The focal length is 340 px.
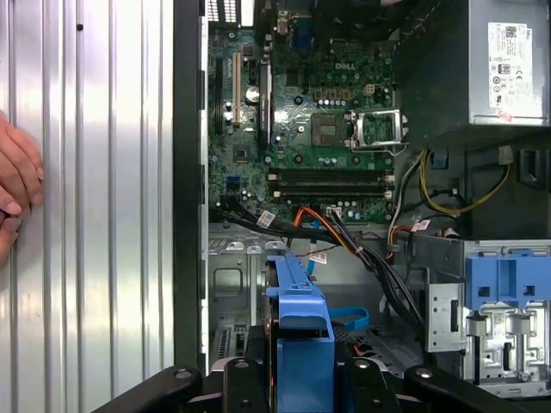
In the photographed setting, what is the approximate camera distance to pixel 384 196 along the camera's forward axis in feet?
1.453

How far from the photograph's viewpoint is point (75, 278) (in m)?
0.428

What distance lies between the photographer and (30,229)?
1.389 ft

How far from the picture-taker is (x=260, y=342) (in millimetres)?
130

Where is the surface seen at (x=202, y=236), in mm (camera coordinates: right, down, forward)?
(-58, 20, 277)

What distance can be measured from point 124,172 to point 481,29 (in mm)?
418

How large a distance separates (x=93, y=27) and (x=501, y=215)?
1.810 feet

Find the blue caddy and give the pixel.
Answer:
[297,314]

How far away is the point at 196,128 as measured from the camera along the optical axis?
10.59 inches

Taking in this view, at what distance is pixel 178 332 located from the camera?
26.7 cm

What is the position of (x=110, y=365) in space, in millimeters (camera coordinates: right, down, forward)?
(-209, 197, 433)

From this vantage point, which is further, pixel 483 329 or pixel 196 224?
pixel 483 329

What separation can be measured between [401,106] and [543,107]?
0.156 m

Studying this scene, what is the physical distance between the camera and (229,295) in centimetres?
44.1

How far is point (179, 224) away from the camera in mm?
267

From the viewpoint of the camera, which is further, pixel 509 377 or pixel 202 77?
pixel 509 377

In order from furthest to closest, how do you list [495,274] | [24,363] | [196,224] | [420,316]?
1. [24,363]
2. [420,316]
3. [495,274]
4. [196,224]

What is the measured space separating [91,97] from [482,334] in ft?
1.663
